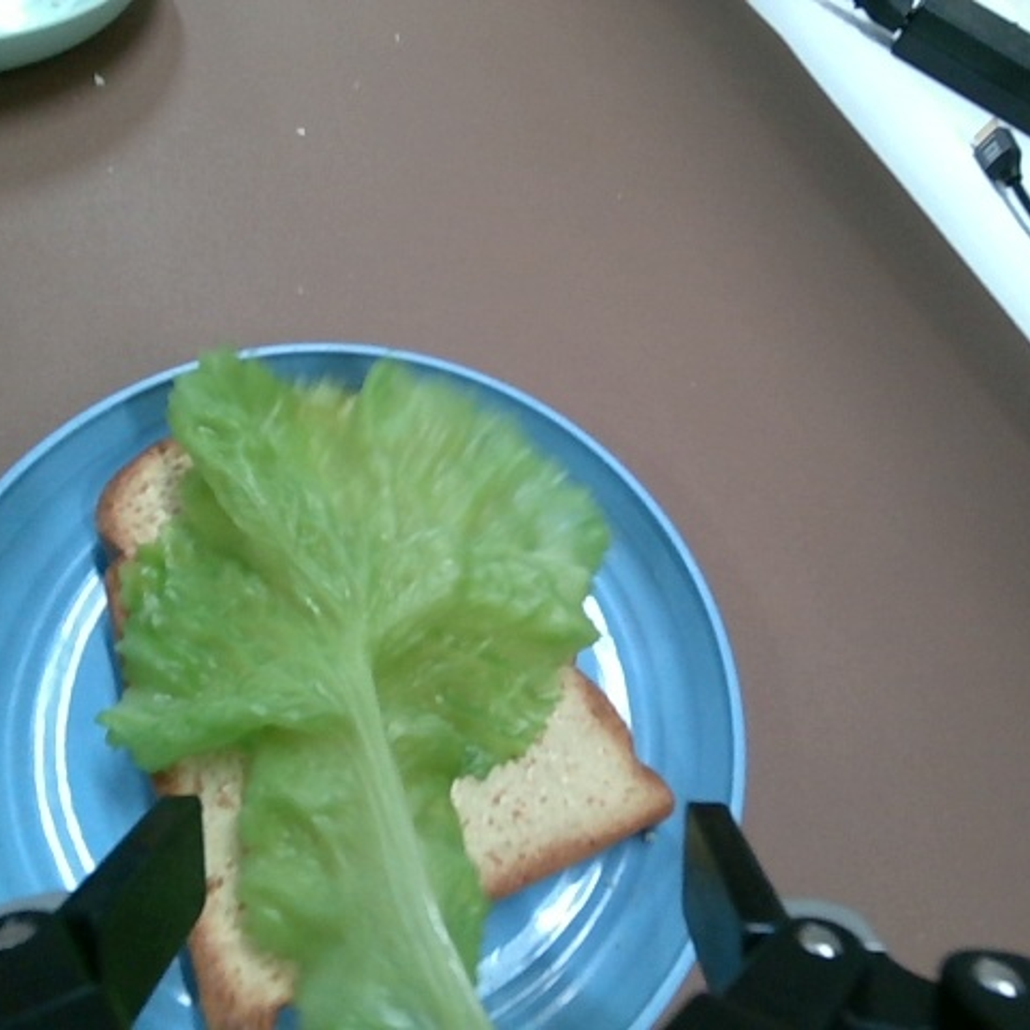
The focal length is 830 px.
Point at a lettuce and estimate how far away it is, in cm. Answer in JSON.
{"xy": [355, 610], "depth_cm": 18.8}
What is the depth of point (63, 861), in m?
0.18
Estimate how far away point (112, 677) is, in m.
0.20
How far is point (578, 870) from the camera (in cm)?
20.8
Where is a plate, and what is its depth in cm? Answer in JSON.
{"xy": [7, 792], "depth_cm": 17.9}
